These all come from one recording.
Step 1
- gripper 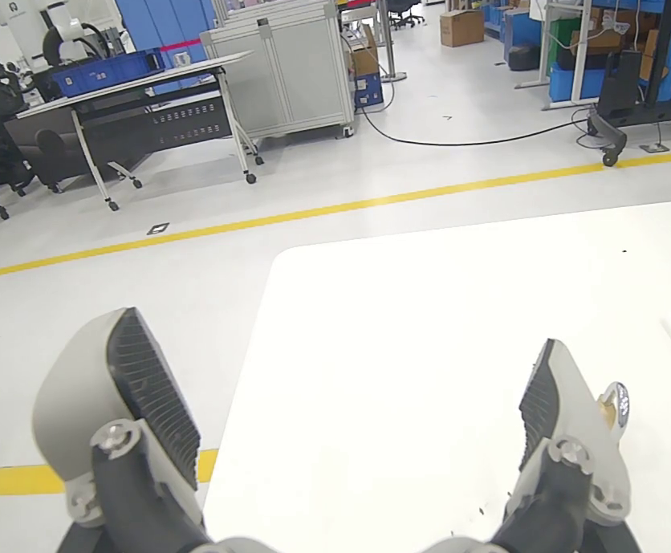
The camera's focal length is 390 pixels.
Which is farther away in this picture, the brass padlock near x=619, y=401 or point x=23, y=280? point x=23, y=280
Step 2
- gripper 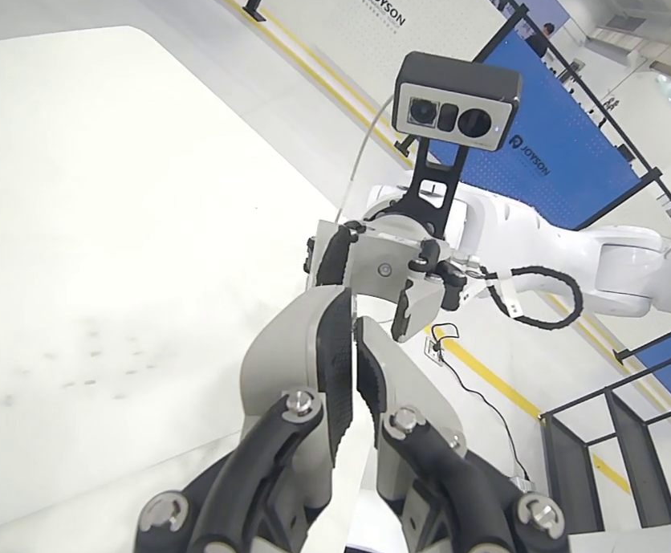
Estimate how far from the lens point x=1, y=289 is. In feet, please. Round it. approximately 1 foot
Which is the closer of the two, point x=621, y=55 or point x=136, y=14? point x=136, y=14
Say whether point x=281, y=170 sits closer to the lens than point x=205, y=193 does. no
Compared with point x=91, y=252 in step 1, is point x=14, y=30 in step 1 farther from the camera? yes
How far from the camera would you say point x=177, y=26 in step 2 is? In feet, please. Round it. approximately 7 feet
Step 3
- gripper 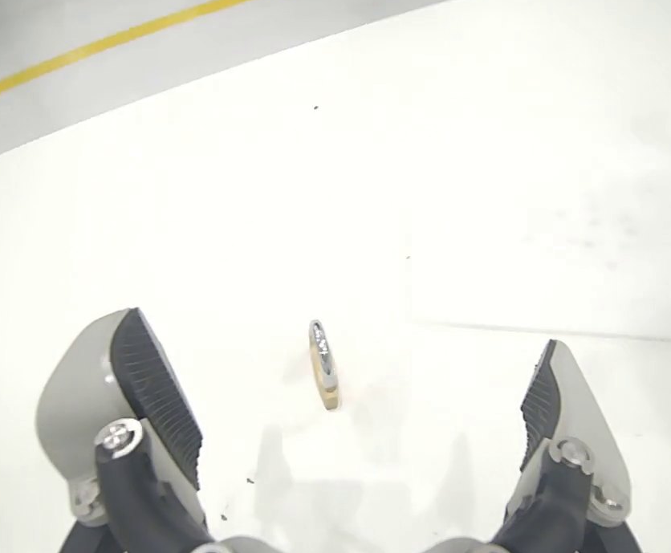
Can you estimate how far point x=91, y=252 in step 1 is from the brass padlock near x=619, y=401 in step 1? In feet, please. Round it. approximately 9 feet
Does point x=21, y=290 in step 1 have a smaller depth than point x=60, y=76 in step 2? no
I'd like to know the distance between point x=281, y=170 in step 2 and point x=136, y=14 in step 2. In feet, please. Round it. approximately 6 feet
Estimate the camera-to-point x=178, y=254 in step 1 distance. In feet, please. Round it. approximately 7 feet
